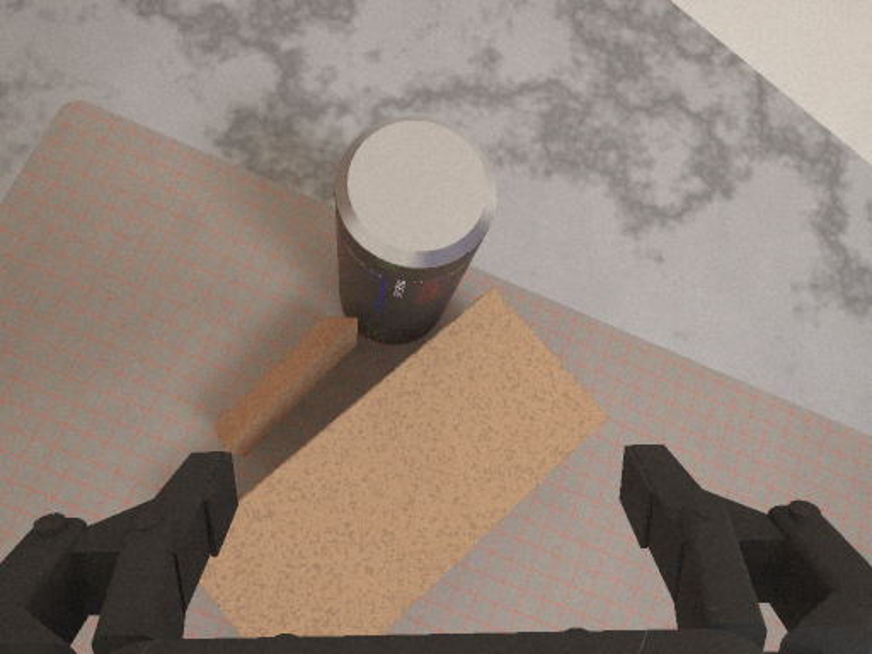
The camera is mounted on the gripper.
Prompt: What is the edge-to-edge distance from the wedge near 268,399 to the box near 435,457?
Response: 0.018 m

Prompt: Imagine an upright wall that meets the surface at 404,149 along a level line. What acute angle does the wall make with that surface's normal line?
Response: 0°

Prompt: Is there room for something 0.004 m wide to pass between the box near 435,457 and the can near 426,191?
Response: Yes

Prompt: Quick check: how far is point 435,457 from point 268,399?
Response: 0.073 m

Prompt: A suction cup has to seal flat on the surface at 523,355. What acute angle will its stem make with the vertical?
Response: 0°

